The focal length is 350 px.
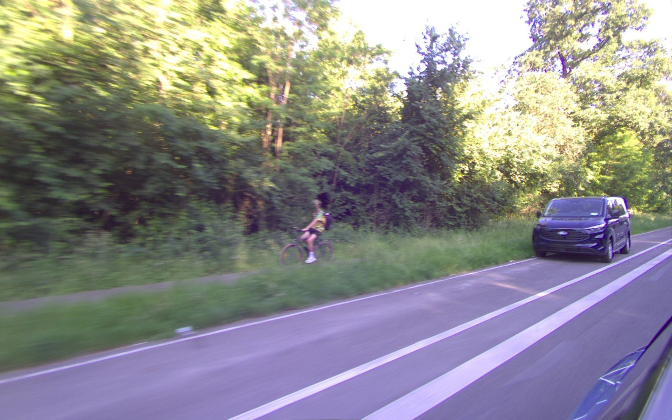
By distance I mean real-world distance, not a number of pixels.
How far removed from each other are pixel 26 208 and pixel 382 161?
38.7 ft

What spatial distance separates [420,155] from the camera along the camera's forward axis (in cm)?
1627

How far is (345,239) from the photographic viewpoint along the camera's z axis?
12.7 meters

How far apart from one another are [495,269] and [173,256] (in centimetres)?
798

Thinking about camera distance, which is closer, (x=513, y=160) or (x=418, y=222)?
(x=418, y=222)

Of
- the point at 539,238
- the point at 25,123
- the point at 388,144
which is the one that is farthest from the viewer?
the point at 388,144

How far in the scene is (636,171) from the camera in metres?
37.1

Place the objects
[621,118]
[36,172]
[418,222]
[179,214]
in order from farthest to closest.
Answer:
1. [621,118]
2. [418,222]
3. [179,214]
4. [36,172]

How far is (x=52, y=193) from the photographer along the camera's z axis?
7.45 metres

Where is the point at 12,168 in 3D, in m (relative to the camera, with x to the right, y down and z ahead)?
(-6.70, -0.76, 7.29)

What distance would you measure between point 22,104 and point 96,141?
131cm

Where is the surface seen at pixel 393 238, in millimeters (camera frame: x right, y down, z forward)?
(2497, 1242, 13952)

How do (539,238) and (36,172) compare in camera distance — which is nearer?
(36,172)

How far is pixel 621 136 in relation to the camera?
36.9m

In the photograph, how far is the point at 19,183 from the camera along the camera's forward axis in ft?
23.4

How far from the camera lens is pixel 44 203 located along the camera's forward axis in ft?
24.4

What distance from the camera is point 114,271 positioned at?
7.53 metres

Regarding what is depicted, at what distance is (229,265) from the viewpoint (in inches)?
344

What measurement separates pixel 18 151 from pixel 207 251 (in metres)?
4.19

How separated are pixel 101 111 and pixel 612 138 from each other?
46.2m

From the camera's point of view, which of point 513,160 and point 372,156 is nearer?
point 372,156

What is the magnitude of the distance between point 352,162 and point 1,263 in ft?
37.8

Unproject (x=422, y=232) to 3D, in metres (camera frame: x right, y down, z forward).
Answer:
(4.14, 1.15, 15.75)
